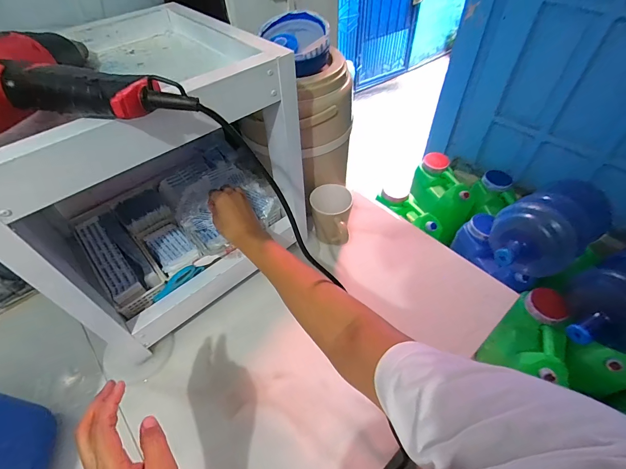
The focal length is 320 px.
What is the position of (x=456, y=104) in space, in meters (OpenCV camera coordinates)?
(0.650, -0.587, 1.461)

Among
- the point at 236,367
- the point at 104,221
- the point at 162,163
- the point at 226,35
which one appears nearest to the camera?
the point at 226,35

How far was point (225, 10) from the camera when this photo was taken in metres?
0.553

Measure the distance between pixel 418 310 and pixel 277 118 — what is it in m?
0.403

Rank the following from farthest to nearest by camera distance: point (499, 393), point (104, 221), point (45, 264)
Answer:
point (104, 221) > point (45, 264) > point (499, 393)

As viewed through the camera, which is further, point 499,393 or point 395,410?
point 395,410

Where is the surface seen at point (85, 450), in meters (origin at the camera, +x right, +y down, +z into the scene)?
(-0.184, 0.175, 0.261)

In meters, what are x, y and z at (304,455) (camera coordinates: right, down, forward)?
(-0.011, 0.296, 0.431)

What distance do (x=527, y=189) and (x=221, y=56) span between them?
5.131 feet

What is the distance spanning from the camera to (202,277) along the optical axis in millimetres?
506

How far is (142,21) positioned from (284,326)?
1.733 ft

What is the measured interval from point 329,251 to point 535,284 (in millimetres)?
867

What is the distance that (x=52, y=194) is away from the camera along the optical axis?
0.294m

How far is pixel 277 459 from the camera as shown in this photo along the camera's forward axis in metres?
0.430

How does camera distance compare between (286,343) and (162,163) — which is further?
(162,163)

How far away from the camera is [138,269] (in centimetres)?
51.0

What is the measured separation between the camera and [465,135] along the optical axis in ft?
4.920

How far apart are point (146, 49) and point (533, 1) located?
4.127 ft

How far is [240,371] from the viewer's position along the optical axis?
495 mm

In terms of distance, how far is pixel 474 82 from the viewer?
1.340 metres

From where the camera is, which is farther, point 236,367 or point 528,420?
point 236,367

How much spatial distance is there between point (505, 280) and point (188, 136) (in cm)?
123.0

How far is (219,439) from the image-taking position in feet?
1.445
